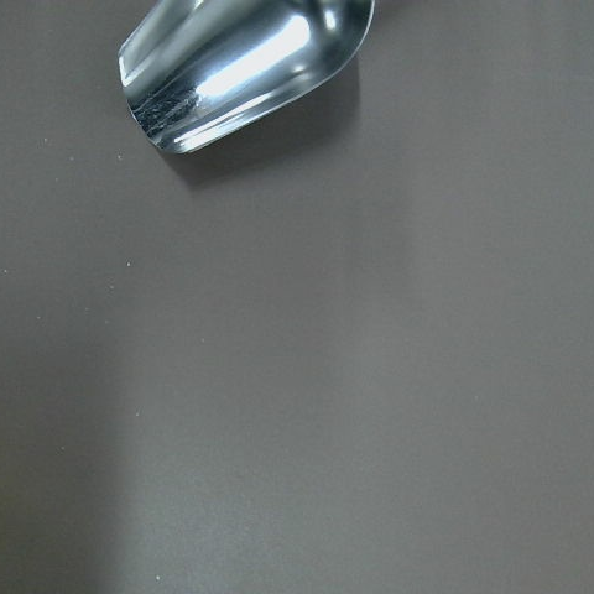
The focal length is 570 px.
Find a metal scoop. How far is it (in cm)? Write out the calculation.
Position in the image: (244, 69)
Endpoints: (120, 76), (331, 76)
Span in pixels = 331 − 120 = 211 px
Actual span ≈ 11.7 cm
Depth = focal length × actual span / span in pixels = 570 × 11.7 / 211 = 31.6 cm
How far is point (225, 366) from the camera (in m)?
0.334
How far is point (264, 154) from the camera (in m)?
0.339
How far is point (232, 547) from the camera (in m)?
0.331
